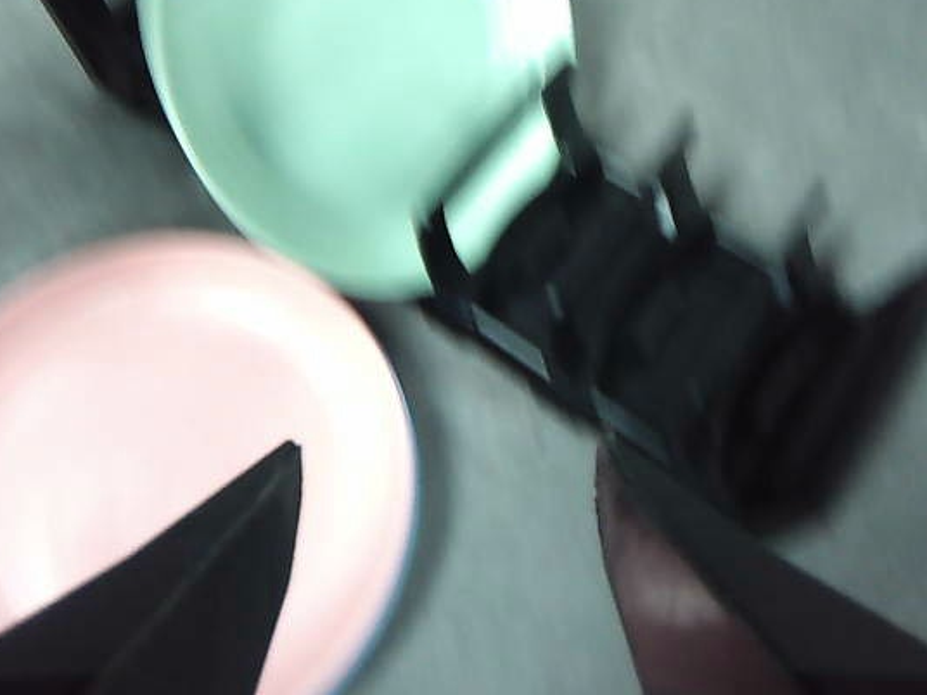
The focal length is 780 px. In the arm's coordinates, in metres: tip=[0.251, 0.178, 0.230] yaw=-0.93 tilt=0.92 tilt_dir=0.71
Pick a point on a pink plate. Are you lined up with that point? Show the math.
Pink plate: pixel (144, 367)
Going straight down, the gripper lands at: (487, 636)
Gap right in the picture ~ -0.150 m
Gap up in the picture ~ 0.107 m
Picture right, in the arm's axes = (cos(yaw), sin(yaw)) = (cos(-0.93), sin(-0.93)) = (0.598, -0.802)
Picture up, in the arm's axes = (-sin(yaw), cos(yaw)) = (0.802, 0.598)
Move = gap right * picture right + gap up * picture up = -0.150 * (0.598, -0.802) + 0.107 * (0.802, 0.598) = (-0.004, 0.184) m
Target = tip + move = (0.251, 0.178) + (-0.004, 0.184) = (0.247, 0.362) m
Length of the move = sqrt((-0.004)**2 + 0.184**2) = 0.184 m
Lined up (within 0.02 m)? 0.184 >= 0.02, so no
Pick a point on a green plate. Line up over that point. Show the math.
Green plate: pixel (358, 25)
Going straight down, the gripper lands at: (487, 636)
Gap right in the picture ~ -0.049 m
Gap up in the picture ~ 0.229 m
Picture right, in the arm's axes = (cos(yaw), sin(yaw)) = (cos(-0.93), sin(-0.93)) = (0.598, -0.802)
Picture up, in the arm's axes = (-sin(yaw), cos(yaw)) = (0.802, 0.598)
Move = gap right * picture right + gap up * picture up = -0.049 * (0.598, -0.802) + 0.229 * (0.802, 0.598) = (0.154, 0.176) m
Target = tip + move = (0.251, 0.178) + (0.154, 0.176) = (0.405, 0.354) m
Length of the move = sqrt(0.154**2 + 0.176**2) = 0.234 m
Lined up before the move (within 0.02 m)? 0.234 >= 0.02, so no
